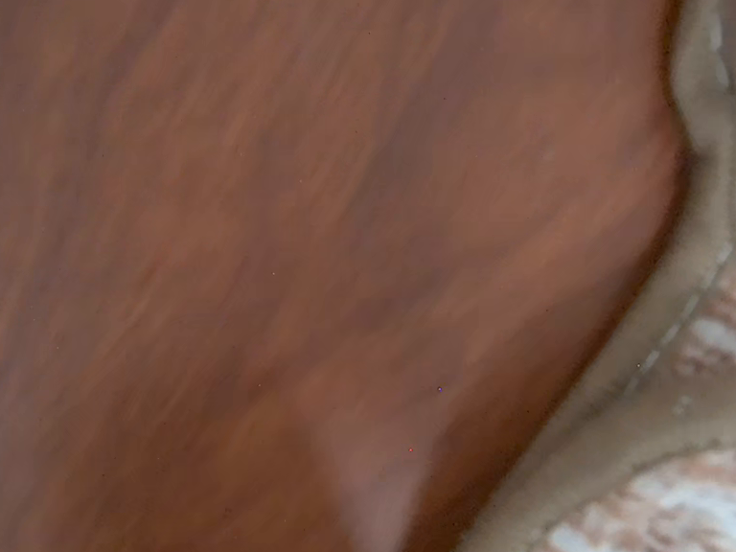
* **depth to pixel (57, 146):** 7 cm.
* **camera-to-pixel (638, 355) distance:** 8 cm.
* **pixel (256, 358) distance from viewpoint:** 7 cm.
* **pixel (15, 109) distance from lens:** 6 cm.
